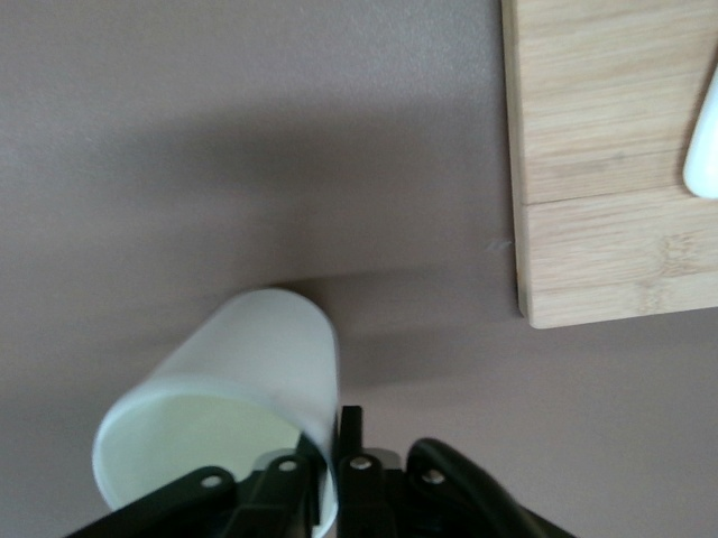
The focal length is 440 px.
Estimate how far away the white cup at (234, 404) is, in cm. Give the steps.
True size ≈ 6.2 cm
Edges: (132, 390), (334, 418)
Size in pixels = √((334 − 132)² + (418 − 390)²) = 204 px
Depth = focal length × true size ÷ size in pixels = 440 × 6.2 ÷ 204 = 13.4 cm
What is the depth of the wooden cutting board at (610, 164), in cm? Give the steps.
True size ≈ 6.1 cm
Edges: (512, 164), (682, 164)
Size in pixels = 682 − 512 = 170 px
Depth = focal length × true size ÷ size in pixels = 440 × 6.1 ÷ 170 = 15.8 cm
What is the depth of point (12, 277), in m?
0.196
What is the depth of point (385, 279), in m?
0.191
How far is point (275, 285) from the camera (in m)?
0.194
